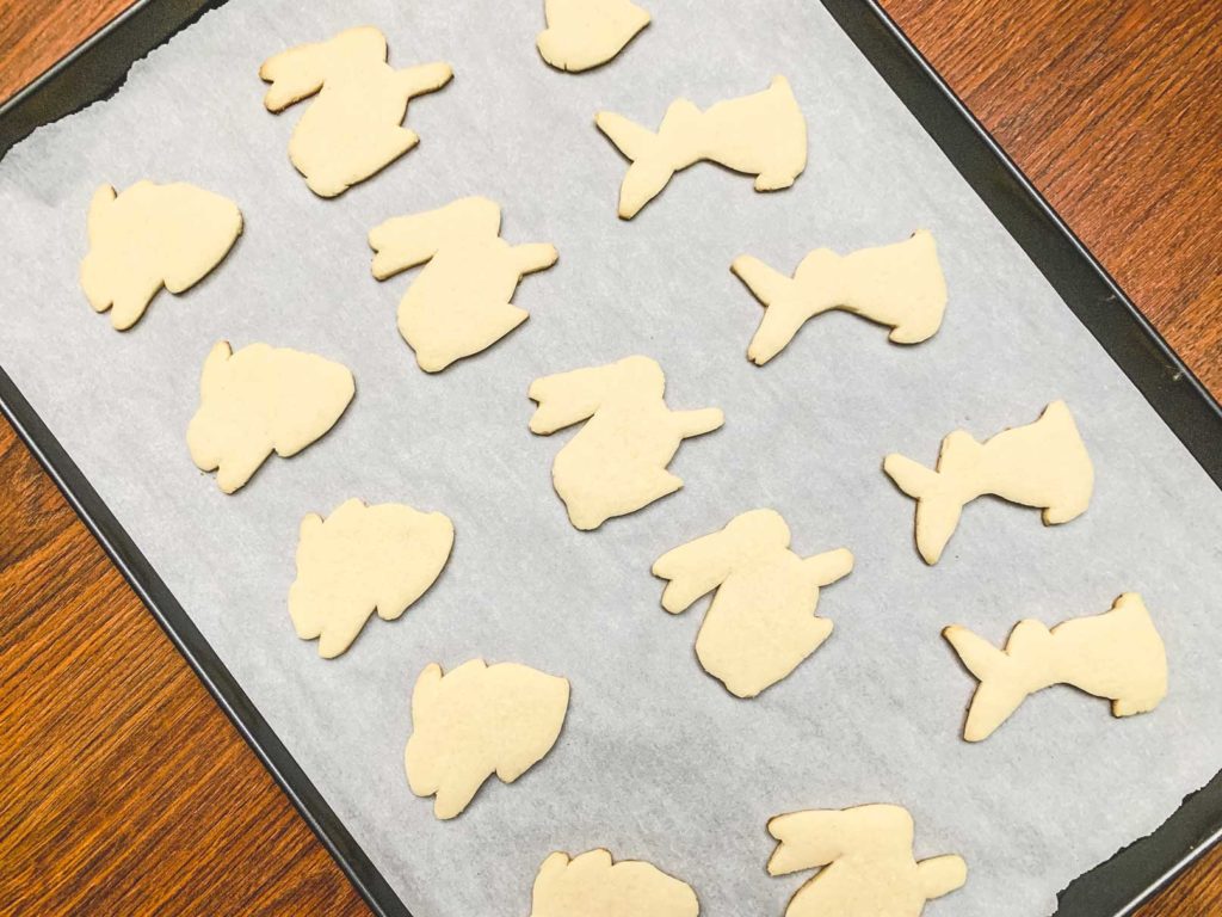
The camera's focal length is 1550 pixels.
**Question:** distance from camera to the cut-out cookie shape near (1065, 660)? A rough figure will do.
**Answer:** 54 cm.

